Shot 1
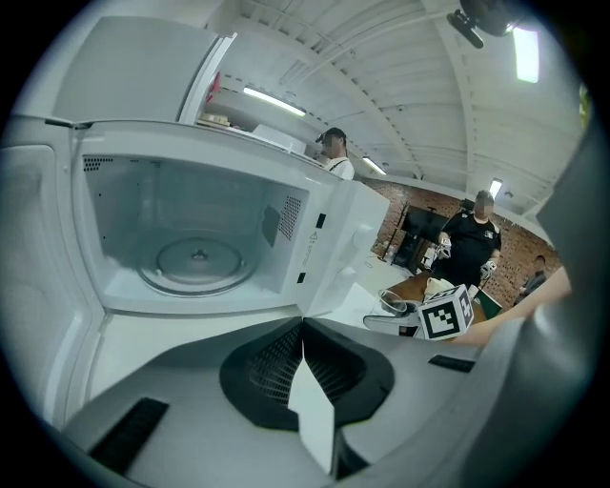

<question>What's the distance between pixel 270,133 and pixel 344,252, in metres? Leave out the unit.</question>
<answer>4.28</answer>
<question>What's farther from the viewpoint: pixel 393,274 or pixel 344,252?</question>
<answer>pixel 393,274</answer>
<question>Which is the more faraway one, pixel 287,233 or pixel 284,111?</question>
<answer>pixel 284,111</answer>
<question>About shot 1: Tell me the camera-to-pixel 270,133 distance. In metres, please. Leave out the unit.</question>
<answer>3.19</answer>
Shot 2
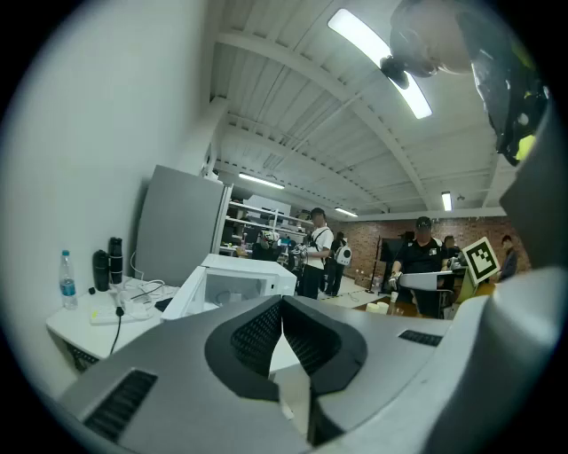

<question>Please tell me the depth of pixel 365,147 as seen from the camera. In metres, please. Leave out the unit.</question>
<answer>1.89</answer>
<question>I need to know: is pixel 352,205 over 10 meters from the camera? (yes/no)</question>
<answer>No.</answer>
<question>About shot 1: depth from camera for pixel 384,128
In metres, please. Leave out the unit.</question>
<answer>2.13</answer>
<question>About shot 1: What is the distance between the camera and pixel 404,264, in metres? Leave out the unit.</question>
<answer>3.56</answer>
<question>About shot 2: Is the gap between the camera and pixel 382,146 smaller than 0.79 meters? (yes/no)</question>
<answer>No.</answer>
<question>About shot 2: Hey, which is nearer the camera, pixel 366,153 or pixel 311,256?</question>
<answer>pixel 311,256</answer>
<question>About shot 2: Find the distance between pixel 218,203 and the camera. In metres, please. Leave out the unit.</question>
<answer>0.86</answer>
